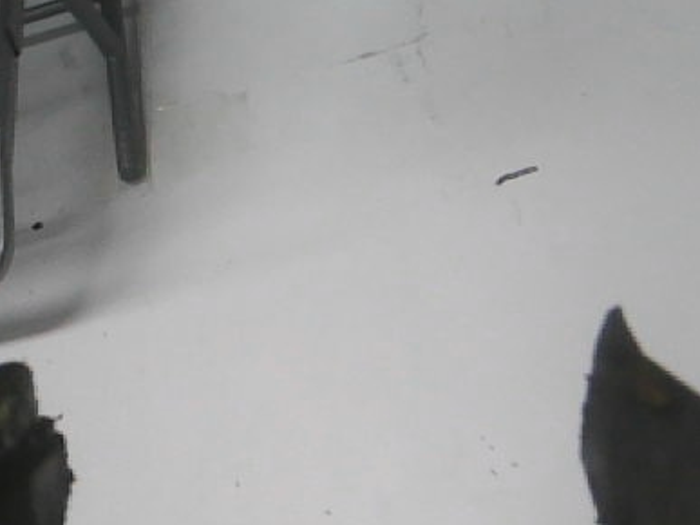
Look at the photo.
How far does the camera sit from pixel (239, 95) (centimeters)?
36.8
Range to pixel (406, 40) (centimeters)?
35.3
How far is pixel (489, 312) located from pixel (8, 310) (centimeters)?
19.5
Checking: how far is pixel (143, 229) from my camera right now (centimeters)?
35.8
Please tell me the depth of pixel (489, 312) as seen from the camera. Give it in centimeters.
30.7
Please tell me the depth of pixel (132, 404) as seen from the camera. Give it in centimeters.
33.3
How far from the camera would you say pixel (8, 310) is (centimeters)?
36.3
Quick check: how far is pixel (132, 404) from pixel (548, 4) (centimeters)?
21.8
